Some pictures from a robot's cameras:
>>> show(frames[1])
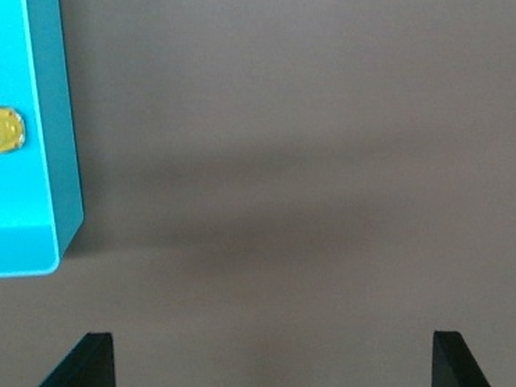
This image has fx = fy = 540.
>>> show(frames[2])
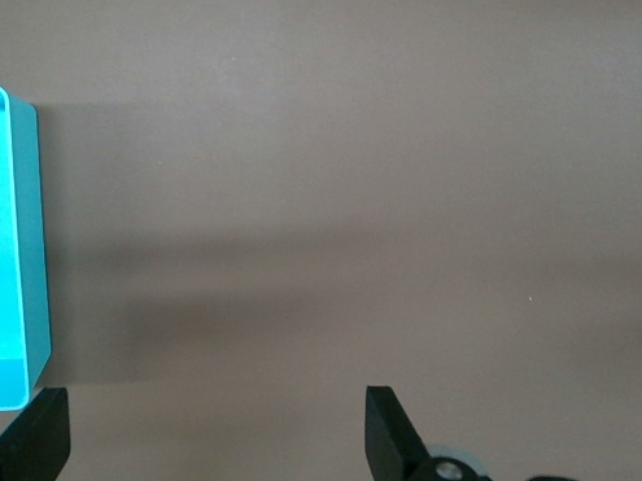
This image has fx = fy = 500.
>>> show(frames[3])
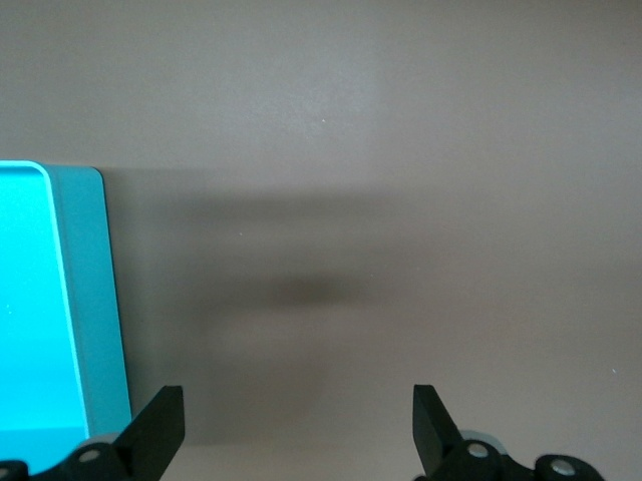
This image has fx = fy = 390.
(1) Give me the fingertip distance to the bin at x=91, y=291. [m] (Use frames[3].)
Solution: Around 0.288 meters
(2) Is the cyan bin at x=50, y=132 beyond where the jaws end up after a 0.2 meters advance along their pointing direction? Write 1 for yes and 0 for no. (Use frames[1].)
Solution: 1
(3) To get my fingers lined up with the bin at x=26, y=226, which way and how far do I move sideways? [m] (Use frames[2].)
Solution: Left: 0.220 meters
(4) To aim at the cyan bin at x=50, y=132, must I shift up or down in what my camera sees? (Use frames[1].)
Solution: Up
